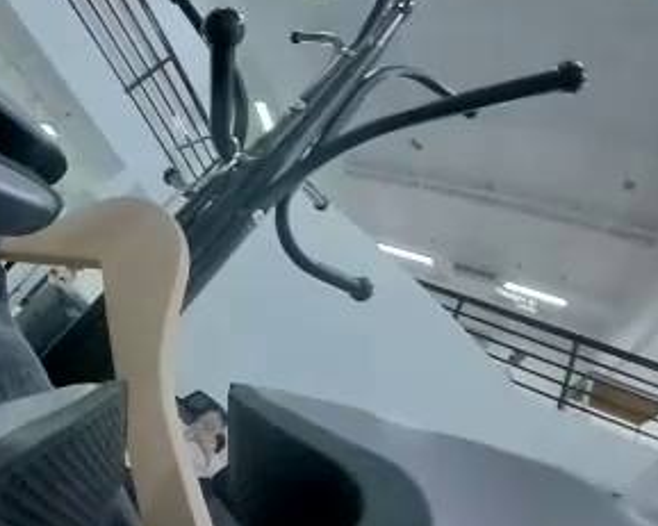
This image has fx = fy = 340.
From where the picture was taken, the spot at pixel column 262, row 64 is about 4.65 metres away.
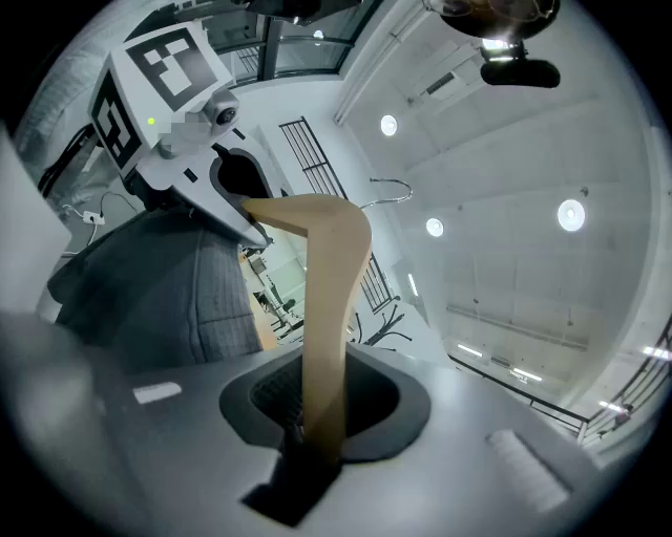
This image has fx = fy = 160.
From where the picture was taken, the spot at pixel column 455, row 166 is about 3.01 metres away.
